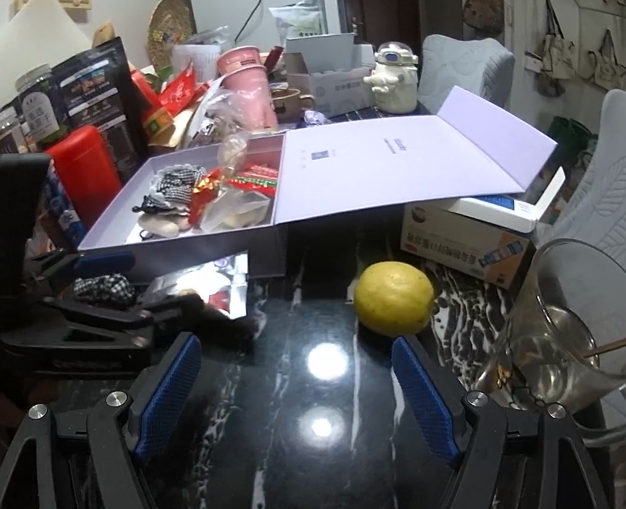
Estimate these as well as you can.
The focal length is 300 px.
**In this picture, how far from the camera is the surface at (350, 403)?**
18.7 centimetres, roughly.

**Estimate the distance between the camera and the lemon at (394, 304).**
It's about 19.0 centimetres away.

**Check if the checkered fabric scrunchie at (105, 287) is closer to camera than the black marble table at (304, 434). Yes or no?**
no

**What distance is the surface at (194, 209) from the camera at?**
Maybe 33.0 centimetres.

